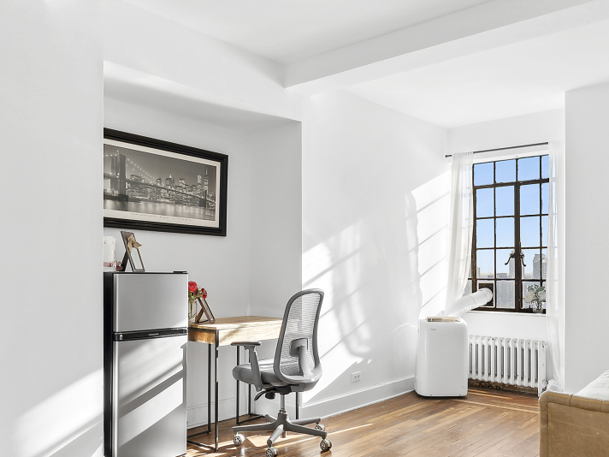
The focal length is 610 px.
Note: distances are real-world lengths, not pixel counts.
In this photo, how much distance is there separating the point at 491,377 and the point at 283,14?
4.04 m

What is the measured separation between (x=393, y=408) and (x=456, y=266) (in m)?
1.82

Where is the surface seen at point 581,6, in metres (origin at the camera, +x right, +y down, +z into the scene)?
(1.42, -1.13, 3.18)

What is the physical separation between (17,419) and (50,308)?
57 centimetres

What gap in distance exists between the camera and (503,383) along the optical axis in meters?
5.91

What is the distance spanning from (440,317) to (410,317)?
0.29 m

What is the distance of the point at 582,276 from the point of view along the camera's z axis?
16.3 feet

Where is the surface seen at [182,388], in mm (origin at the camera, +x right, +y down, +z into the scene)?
(-749, 995, 3749)

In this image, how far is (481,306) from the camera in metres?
6.28

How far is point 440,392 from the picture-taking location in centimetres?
554

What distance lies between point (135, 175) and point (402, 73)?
2137 millimetres

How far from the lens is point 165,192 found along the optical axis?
4.50m

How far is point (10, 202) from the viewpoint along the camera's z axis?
308 cm

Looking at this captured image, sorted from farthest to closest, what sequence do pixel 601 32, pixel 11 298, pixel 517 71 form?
pixel 517 71, pixel 601 32, pixel 11 298

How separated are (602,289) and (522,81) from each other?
1803 mm

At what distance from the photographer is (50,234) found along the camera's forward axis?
323 centimetres

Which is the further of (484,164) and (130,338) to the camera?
(484,164)

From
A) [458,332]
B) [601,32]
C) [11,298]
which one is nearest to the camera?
[11,298]

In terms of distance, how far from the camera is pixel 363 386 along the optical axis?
17.5 feet

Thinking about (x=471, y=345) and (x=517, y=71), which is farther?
(x=471, y=345)

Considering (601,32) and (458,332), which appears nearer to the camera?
(601,32)

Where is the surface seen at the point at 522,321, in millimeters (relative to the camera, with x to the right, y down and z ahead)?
(2175, 934, 5956)

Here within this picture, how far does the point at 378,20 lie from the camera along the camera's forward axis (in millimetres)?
3871
